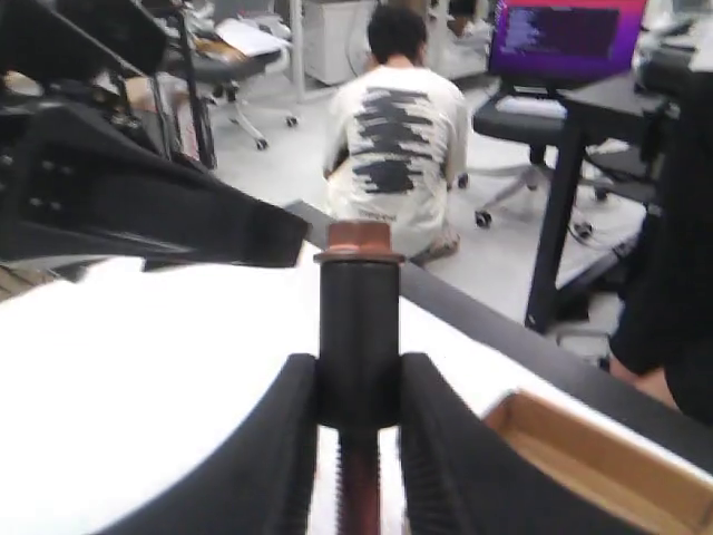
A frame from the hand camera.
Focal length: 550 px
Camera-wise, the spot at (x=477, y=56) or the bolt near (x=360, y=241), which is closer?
the bolt near (x=360, y=241)
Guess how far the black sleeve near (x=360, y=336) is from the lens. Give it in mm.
110 millimeters
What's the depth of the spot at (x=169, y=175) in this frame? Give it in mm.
166 millimeters
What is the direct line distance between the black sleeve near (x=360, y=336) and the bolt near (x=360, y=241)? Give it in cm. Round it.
2 centimeters
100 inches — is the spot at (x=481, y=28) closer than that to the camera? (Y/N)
N
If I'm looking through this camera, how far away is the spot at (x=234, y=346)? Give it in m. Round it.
0.55 meters
